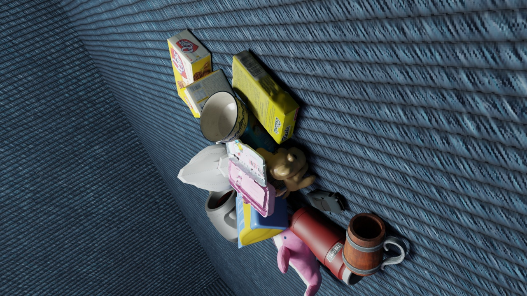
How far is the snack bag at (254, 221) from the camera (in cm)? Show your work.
Opposite edges: (239, 193), (239, 248)
Physical span ≈ 14.7 cm
Apparent span = 248 − 193 = 55 px
Focal length ≈ 380 px
Depth = focal length × physical span / apparent span = 380 × 14.7 / 55 = 101.6 cm
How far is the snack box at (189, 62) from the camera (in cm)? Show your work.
Opposite edges: (173, 35), (186, 103)
Physical span ≈ 19.0 cm
Apparent span = √((186 − 173)² + (103 − 35)²) = 69 px
Depth = focal length × physical span / apparent span = 380 × 19.0 / 69 = 104.6 cm
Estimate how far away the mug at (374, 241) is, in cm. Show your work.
Opposite edges: (343, 246), (409, 246)
Physical span ≈ 12.7 cm
Apparent span = 409 − 343 = 66 px
Depth = focal length × physical span / apparent span = 380 × 12.7 / 66 = 73.1 cm
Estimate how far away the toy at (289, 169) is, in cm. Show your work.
Opposite edges: (258, 148), (286, 197)
Physical span ≈ 12.3 cm
Apparent span = √((286 − 258)² + (197 − 148)²) = 56 px
Depth = focal length × physical span / apparent span = 380 × 12.3 / 56 = 83.5 cm
